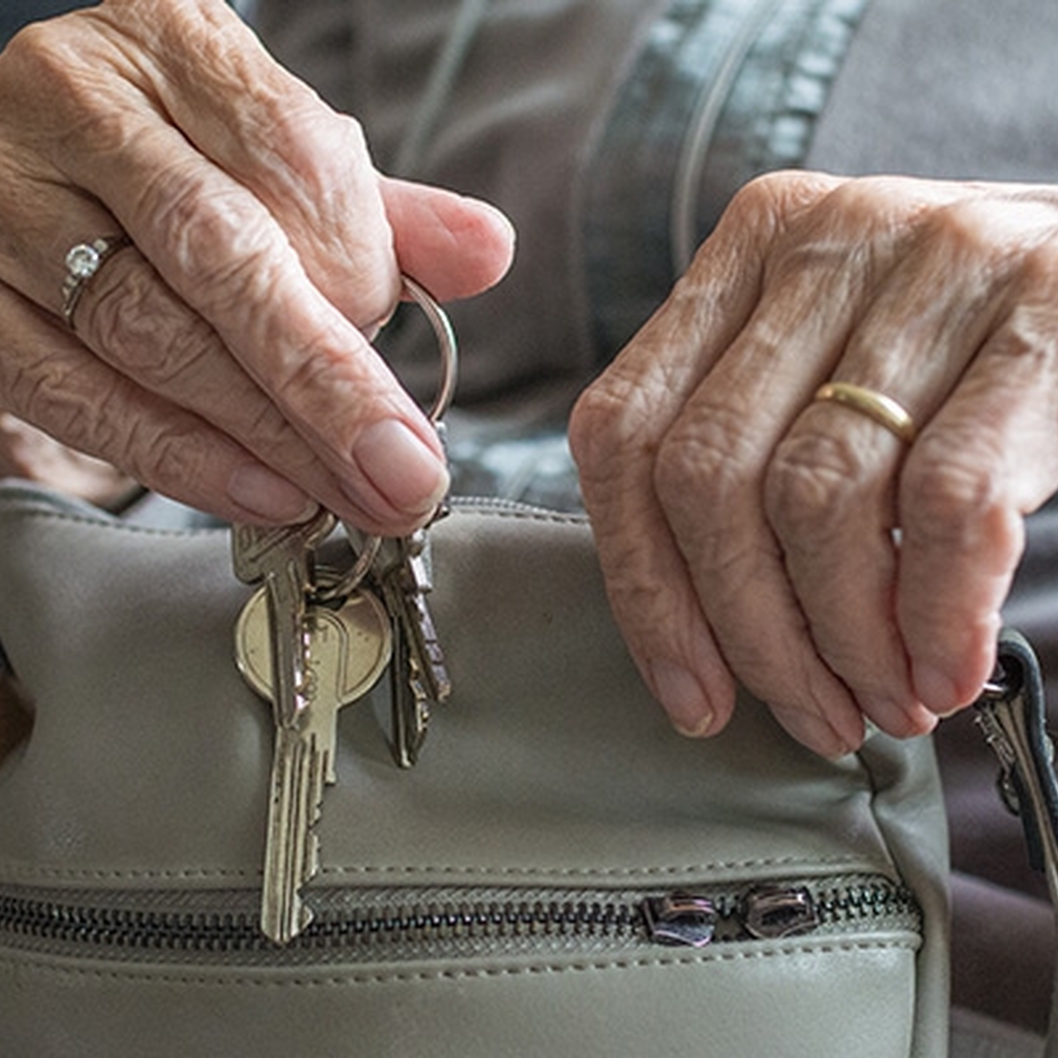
Operator: How far is the handbag zipper at (421, 916) located from the silver key at (413, 644)? Answer in cm.
Robot: 4.8 cm
Operator: gripper aperture needed for the bunch of keys? Answer in cm.
Robot: 3.8 cm
Operator: Estimate which is larger: the metal key ring loop at (435, 413) or the bunch of keys.
Robot: the bunch of keys
